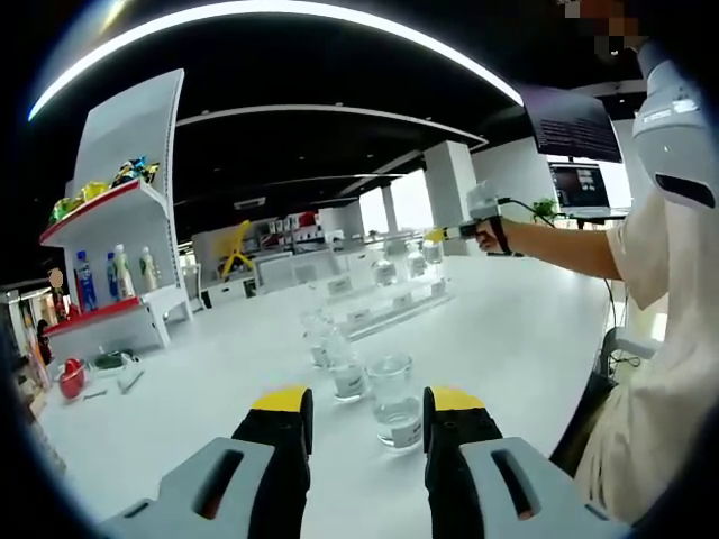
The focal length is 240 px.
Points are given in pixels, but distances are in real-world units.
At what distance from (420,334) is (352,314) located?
135 millimetres

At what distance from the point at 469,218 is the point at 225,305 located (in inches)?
171.73

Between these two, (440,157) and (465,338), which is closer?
(465,338)

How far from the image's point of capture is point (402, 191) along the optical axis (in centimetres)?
526.8

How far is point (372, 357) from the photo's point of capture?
36.9 cm

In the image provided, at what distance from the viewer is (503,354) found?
28.6 cm

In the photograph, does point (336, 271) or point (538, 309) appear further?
point (336, 271)

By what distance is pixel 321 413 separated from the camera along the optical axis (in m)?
0.25

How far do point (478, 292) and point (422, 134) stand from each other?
4.32 m

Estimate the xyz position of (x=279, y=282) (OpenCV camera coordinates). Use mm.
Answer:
(-475, 45, 1224)

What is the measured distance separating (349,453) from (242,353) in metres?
0.38

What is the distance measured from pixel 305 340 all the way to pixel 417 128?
14.088ft

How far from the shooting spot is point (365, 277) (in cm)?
53.0

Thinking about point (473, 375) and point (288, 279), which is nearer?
point (473, 375)

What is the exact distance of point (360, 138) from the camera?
3.76 metres

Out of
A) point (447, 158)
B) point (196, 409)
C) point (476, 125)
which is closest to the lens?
point (196, 409)

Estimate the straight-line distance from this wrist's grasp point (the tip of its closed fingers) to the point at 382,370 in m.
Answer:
0.05

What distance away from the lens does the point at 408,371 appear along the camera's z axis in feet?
0.56

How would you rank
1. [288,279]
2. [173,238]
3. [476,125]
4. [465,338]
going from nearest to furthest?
[465,338]
[173,238]
[288,279]
[476,125]

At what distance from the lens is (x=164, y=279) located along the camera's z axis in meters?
0.72

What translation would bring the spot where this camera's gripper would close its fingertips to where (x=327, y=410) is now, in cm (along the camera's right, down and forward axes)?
(-4.5, 11.5, 12.7)

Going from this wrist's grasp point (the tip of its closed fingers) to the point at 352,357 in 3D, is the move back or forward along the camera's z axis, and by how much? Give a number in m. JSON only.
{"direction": "forward", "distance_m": 0.146}

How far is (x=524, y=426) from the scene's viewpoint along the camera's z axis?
0.15m

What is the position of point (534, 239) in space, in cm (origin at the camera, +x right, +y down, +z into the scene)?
(33.2, -6.8, 38.4)

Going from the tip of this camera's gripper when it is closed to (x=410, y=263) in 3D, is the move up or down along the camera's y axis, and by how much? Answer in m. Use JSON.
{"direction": "up", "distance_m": 0.077}

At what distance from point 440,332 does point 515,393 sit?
20.8cm

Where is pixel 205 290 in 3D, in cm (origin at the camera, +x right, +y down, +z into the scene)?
(-169.9, 16.9, 207.3)
